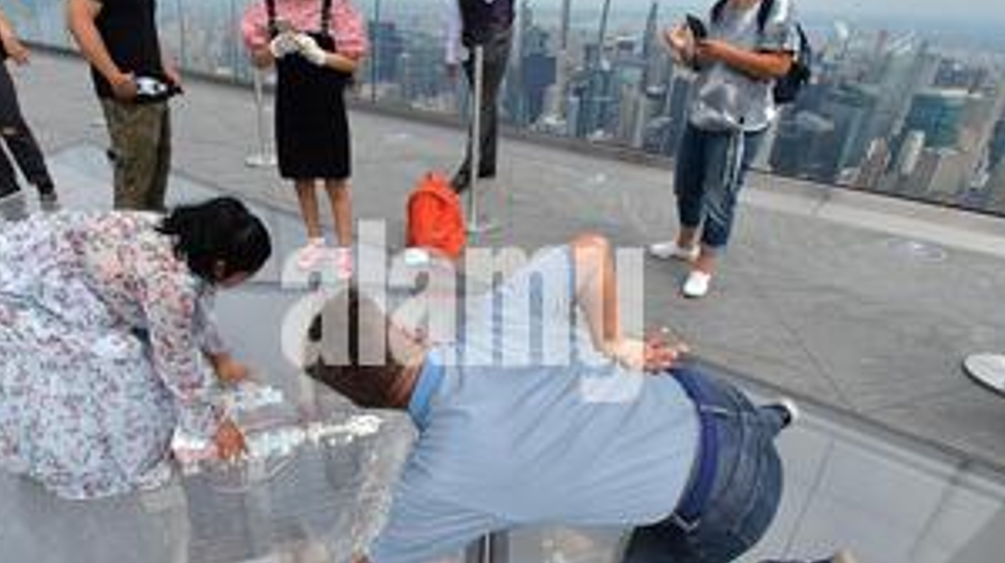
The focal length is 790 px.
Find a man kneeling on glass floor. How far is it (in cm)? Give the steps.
Location: (561, 460)
Opposite edges: (313, 373), (855, 561)
Size in the image = √((855 - 313)² + (561 - 373)²) = 574 px
Physical size ≈ 134.6 cm
Depth = focal length · physical size / size in the image = 790 · 134.6 / 574 = 185.3 cm
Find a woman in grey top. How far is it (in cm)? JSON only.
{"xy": [731, 92], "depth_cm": 323.1}
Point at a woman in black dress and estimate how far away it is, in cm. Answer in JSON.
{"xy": [309, 85], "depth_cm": 356.1}
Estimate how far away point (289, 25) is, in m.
3.43
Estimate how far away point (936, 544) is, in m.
2.41
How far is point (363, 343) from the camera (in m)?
1.69
